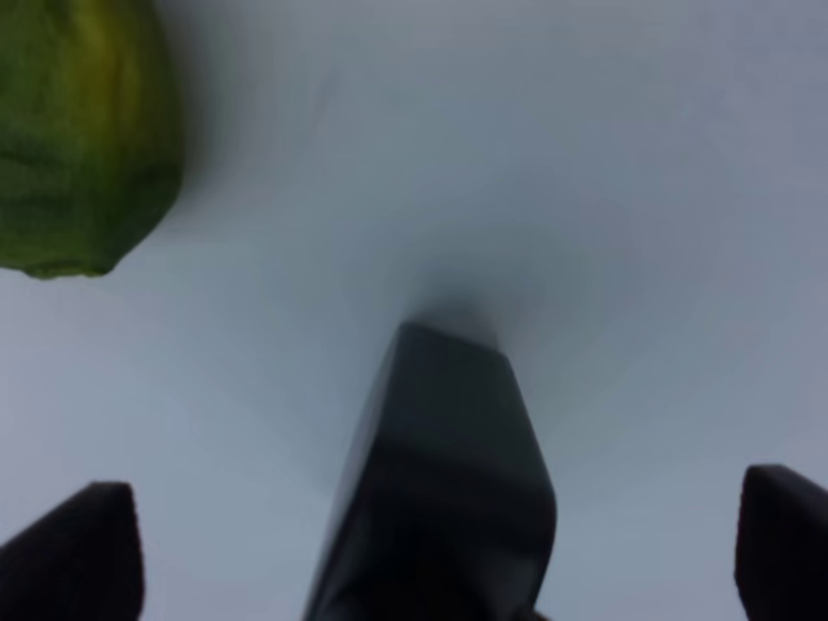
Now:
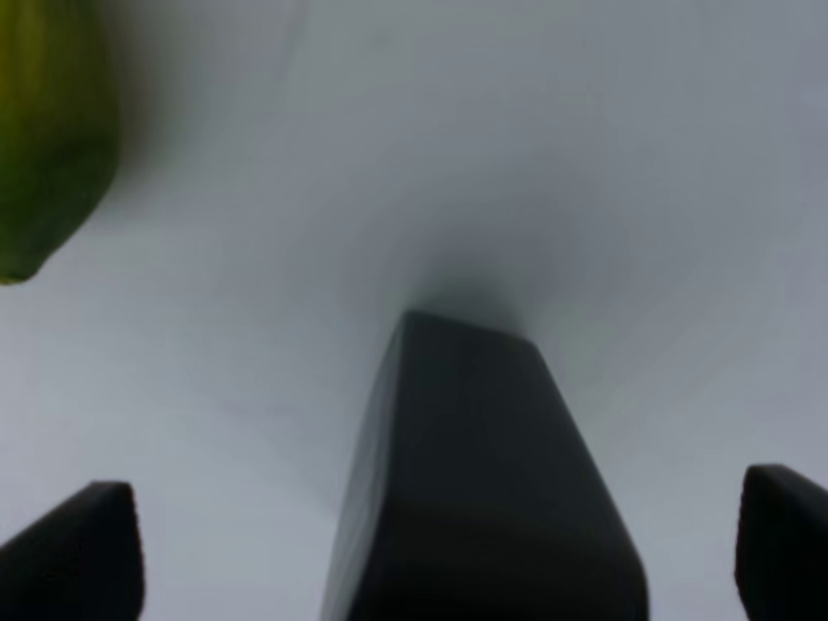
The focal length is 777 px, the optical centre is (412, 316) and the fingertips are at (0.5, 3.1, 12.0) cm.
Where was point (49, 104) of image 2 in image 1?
[137, 141]
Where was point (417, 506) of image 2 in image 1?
[396, 441]
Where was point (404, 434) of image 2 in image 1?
[390, 408]
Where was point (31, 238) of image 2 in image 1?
[113, 240]
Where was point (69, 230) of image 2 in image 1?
[140, 236]
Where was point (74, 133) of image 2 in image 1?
[154, 163]
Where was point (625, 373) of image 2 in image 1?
[586, 385]
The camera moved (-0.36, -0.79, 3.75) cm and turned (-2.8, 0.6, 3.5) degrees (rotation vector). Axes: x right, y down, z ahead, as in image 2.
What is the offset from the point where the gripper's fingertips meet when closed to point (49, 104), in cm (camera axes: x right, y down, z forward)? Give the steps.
Match in image 1: (137, 141)
Lens distortion: small
Corrected for the turn = (137, 141) rotated by (2.8, -0.6, -3.5) degrees = (113, 118)
Shift in x = 113 - 49 = 64 px
Pixels from centre = 113 - 412 = -299 px
Depth = (focal length * move right - pixels from centre * move ahead) / shift = (777 * (-0.36) - (-299) * 3.75) / 64 = (-279.72 - (-1121.25)) / 64 = 841.53 / 64 = 13.1 cm
Right of the camera = (x - centre x) * depth / focal length = (49 - 412) * 13.1 / 777 = -6.1 cm
Down from the camera = (y - centre y) * depth / focal length = (104 - 316) * 13.1 / 777 = -3.6 cm
From the fingertips = (right, down, depth) - fingertips = (-6.1, -3.6, 13.1) - (0.5, 3.1, 12.0) = (-6.6, -6.7, 1.1) cm
Is that point where the fingertips would close? no
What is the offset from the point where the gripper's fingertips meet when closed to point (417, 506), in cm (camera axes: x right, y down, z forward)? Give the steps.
Match in image 1: (396, 441)
Lens distortion: small
Corrected for the turn = (396, 441) rotated by (2.8, -0.6, -3.5) degrees = (394, 403)
Shift in y = 403 - 506 = -103 px
Pixels from centre = 403 - 316 = 87 px
Depth = (focal length * move down - pixels from centre * move ahead) / shift = (777 * (-0.79) - 87 * 3.75) / (-103) = (-613.83 - 326.25) / (-103) = -940.08 / (-103) = 9.1 cm
Right of the camera = (x - centre x) * depth / focal length = (417 - 412) * 9.1 / 777 = 0.1 cm
Down from the camera = (y - centre y) * depth / focal length = (506 - 316) * 9.1 / 777 = 2.2 cm
From the fingertips = (right, down, depth) - fingertips = (0.1, 2.2, 9.1) - (0.5, 3.1, 12.0) = (-0.4, -0.9, -2.9) cm
Is that point where the fingertips would close? no
